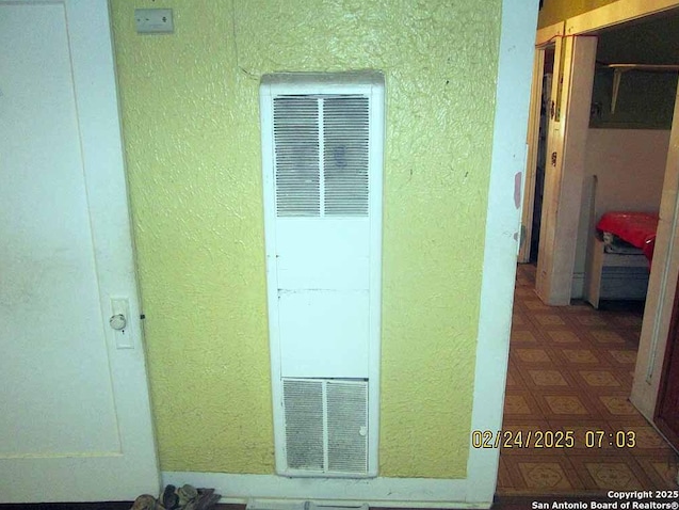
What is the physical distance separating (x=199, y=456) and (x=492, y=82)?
5.59 ft

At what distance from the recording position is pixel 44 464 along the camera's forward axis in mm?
1879

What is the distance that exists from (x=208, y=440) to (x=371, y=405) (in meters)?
0.65

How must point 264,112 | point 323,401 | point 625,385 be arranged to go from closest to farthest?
point 264,112
point 323,401
point 625,385

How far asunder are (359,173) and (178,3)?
748mm

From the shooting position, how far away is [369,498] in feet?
6.29

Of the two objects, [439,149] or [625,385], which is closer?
[439,149]

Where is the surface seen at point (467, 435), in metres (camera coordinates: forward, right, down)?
(1.82, 0.48, 0.67)

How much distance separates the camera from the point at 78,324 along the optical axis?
1746mm

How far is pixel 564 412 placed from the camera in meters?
2.51

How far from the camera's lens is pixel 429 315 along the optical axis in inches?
67.3

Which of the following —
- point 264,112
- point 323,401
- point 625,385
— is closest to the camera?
point 264,112

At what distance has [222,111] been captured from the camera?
1557 mm

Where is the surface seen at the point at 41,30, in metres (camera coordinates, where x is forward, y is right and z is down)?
(1.49, -0.91, -0.68)

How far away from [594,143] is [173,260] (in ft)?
11.4

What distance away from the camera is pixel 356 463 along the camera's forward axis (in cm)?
184

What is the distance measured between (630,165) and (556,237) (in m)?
0.87

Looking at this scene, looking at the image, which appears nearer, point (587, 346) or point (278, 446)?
point (278, 446)

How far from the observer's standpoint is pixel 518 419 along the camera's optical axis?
8.00 feet

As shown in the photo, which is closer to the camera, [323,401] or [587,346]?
[323,401]

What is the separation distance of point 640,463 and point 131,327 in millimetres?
2200

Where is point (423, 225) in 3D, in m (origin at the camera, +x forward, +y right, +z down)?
(1.63, 0.28, -0.10)

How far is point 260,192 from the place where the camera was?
5.32 feet
